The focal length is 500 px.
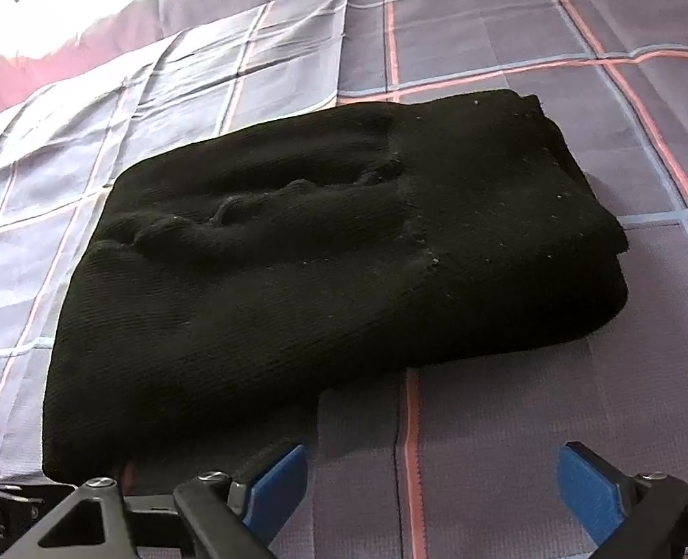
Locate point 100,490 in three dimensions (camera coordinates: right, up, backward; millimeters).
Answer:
(-48, -38, -83)

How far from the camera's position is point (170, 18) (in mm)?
892

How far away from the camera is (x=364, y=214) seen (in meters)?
0.197

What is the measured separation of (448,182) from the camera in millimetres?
192

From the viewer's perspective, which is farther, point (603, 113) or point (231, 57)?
point (231, 57)

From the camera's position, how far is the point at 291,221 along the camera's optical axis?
20.8 cm

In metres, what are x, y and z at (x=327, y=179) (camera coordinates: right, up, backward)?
(-0.008, 0.045, -0.226)

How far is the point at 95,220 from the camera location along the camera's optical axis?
38.6 cm

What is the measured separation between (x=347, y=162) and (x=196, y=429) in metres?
0.128

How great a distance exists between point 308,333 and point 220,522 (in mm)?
100

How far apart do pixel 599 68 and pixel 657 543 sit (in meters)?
0.321

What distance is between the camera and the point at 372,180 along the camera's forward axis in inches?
8.35

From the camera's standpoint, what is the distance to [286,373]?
0.560 feet

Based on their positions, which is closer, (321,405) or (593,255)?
(593,255)

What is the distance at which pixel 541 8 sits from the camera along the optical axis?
0.358 m

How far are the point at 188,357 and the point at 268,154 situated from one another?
107mm

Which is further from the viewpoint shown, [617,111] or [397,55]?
[397,55]

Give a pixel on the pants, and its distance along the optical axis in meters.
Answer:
[353,253], 0.191 meters
